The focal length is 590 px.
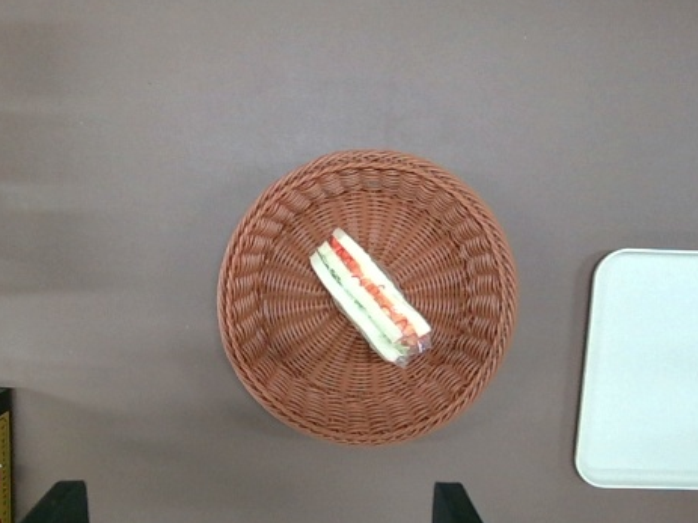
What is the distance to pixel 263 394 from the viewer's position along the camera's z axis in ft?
1.898

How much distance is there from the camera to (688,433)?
0.659 m

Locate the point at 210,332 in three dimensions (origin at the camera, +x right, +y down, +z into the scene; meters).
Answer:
(-0.150, 0.077, 0.620)

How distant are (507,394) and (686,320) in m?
0.206

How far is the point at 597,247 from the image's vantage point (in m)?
0.640

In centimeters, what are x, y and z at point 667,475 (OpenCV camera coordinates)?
(35.5, 24.1, 66.1)

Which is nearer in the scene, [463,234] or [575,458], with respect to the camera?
[463,234]

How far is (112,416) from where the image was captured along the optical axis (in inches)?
24.38

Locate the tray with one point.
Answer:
(689, 371)

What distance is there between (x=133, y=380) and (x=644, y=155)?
0.592 meters

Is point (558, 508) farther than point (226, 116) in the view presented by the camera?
Yes

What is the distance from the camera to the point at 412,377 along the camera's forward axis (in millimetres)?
621

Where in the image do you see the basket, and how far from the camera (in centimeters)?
(276,371), 60.7 centimeters

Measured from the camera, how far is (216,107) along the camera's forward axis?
0.605 m

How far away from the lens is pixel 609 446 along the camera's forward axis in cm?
65.5

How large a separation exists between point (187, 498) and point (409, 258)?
1.192 feet

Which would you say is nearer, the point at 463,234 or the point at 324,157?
the point at 324,157

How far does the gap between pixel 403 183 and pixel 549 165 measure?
0.162m

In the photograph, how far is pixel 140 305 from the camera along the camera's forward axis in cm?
61.3

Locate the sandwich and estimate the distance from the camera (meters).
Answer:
(368, 297), 0.534 meters
